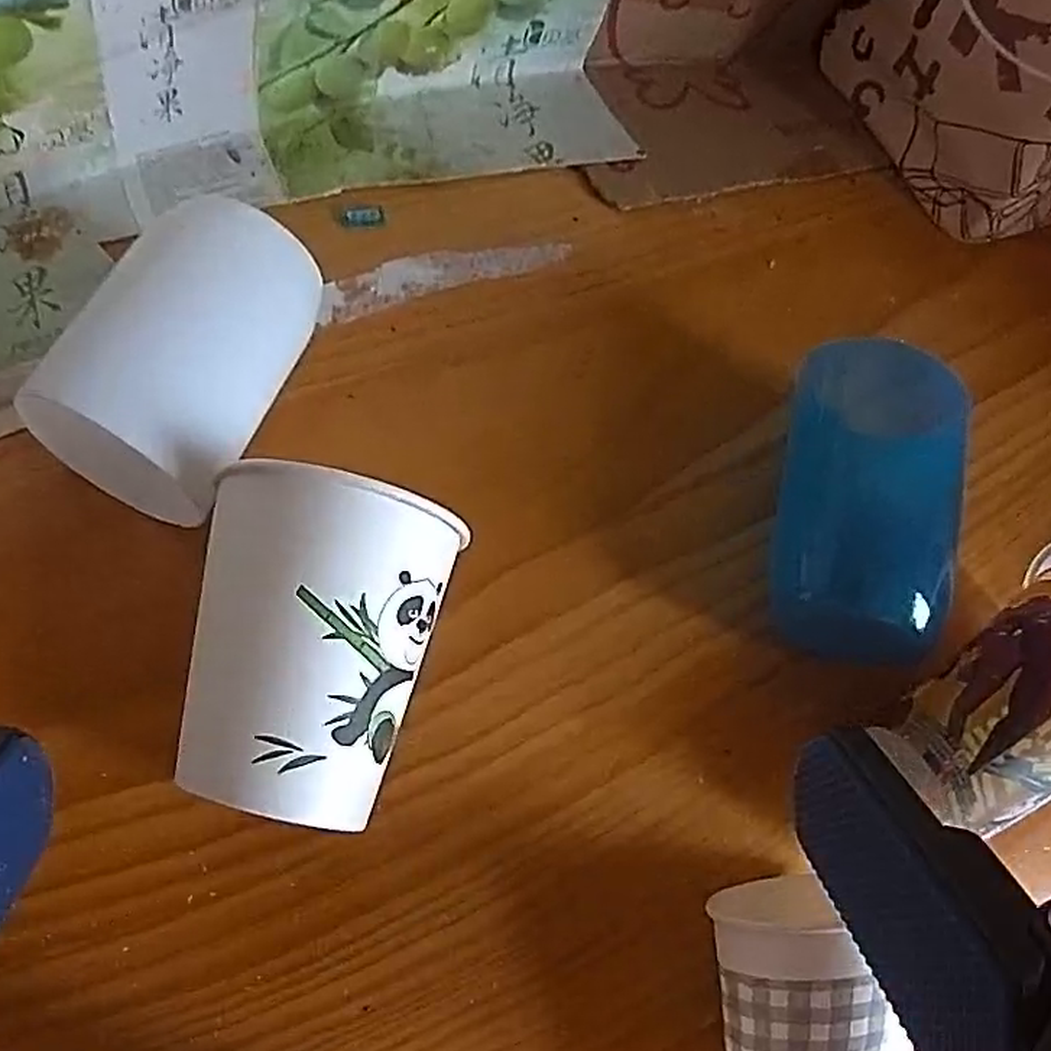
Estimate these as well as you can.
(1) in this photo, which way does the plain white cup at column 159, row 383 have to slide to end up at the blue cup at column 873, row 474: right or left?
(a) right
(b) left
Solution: (a)
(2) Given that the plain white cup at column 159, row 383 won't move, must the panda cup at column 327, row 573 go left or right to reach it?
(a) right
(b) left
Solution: (b)
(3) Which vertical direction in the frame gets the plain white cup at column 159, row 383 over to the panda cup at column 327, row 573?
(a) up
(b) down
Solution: (b)
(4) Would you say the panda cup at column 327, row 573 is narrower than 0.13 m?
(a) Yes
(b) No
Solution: (a)
